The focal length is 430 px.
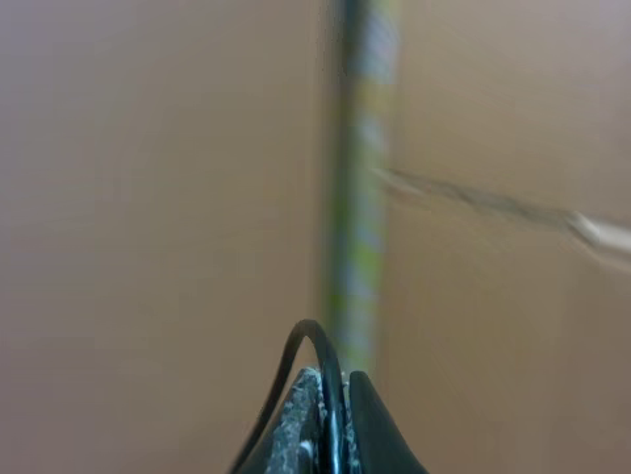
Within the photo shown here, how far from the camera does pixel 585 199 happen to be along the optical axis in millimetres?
264

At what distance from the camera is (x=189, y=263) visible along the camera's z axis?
1.260 feet

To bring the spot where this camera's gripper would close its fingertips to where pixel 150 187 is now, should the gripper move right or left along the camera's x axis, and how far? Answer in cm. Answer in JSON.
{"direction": "left", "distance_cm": 13.8}

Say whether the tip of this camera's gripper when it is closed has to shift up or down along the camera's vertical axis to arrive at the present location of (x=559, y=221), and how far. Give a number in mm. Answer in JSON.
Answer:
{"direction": "up", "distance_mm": 45}

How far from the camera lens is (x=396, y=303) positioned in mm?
455

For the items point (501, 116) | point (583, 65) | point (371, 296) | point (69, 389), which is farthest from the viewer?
point (371, 296)

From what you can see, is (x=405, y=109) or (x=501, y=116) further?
(x=405, y=109)

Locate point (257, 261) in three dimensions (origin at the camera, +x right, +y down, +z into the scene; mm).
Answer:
(-56, 23, 418)

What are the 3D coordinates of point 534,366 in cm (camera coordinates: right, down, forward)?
(17.1, 10.1, 32.1)

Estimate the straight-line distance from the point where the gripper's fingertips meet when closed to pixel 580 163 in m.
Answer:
0.249

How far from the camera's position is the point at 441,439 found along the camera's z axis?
43.5 cm

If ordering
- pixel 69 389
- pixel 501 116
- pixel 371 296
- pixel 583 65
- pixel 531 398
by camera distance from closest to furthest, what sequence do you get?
pixel 583 65, pixel 501 116, pixel 531 398, pixel 69 389, pixel 371 296

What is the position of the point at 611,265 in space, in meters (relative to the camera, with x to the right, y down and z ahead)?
(0.188, 0.018, 0.257)

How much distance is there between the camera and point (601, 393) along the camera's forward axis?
27.8cm

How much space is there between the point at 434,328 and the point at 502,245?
124 millimetres

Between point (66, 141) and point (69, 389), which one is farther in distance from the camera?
point (69, 389)

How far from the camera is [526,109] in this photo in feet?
0.943

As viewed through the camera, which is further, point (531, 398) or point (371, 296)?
point (371, 296)

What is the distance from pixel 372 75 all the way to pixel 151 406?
1.221 feet

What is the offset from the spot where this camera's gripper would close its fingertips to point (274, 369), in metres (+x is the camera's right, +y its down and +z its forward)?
(-0.050, 0.107, 0.368)

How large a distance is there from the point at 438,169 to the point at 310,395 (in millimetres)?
321

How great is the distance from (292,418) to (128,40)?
0.326 meters

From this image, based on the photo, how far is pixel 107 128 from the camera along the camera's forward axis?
0.323 metres

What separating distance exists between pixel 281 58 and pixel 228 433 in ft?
1.238

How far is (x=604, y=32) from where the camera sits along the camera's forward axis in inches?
9.34

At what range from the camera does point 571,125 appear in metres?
0.263

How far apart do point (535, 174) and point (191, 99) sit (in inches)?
10.61
